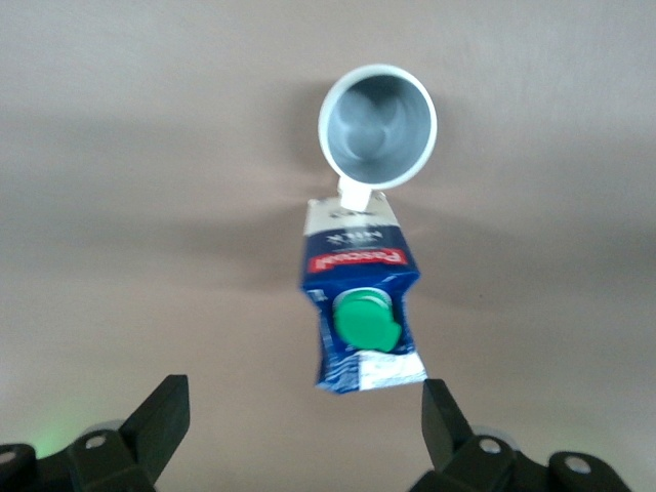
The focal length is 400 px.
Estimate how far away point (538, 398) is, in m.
0.477
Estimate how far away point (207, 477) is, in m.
0.527
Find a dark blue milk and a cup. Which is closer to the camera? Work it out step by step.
Dark blue milk: at (361, 308), depth ≈ 22.5 cm
Cup: at (376, 113), depth ≈ 35.3 cm
Depths: 22.5 < 35.3
Answer: dark blue milk
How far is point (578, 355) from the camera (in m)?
0.454
